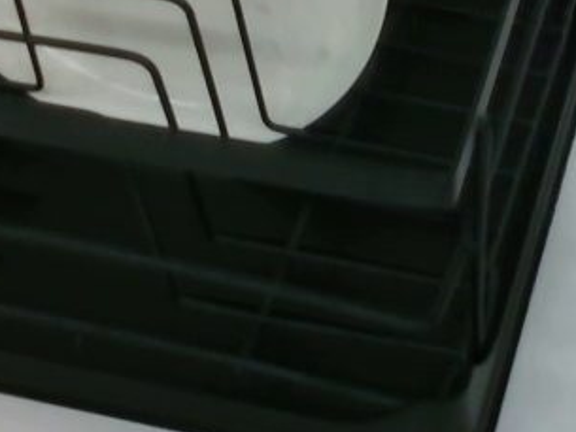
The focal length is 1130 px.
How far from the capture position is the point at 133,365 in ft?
1.182

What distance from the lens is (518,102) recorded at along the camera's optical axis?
0.409 metres

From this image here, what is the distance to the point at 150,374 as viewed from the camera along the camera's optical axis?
0.357 m

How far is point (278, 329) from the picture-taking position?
0.368m

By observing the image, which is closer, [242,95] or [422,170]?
[422,170]

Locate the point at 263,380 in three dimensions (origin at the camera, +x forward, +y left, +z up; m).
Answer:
(0.349, 0.008, -0.051)

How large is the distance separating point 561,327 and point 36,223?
7.45 inches

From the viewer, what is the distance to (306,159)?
10.55 inches

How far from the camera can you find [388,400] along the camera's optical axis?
0.324 meters

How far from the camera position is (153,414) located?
1.189 feet

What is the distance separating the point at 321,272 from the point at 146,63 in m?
0.090

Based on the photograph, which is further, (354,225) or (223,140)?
(354,225)

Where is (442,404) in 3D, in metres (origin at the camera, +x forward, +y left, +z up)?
(0.316, -0.044, -0.053)

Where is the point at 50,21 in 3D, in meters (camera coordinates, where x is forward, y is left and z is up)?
(0.410, 0.081, 0.067)

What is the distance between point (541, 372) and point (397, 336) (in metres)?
0.052

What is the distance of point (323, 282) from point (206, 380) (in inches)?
2.31

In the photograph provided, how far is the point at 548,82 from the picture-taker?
418mm

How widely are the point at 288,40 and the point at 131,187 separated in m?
0.081

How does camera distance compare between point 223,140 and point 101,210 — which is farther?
point 101,210

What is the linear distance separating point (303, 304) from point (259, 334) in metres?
0.017

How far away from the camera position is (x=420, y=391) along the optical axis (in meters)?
0.340
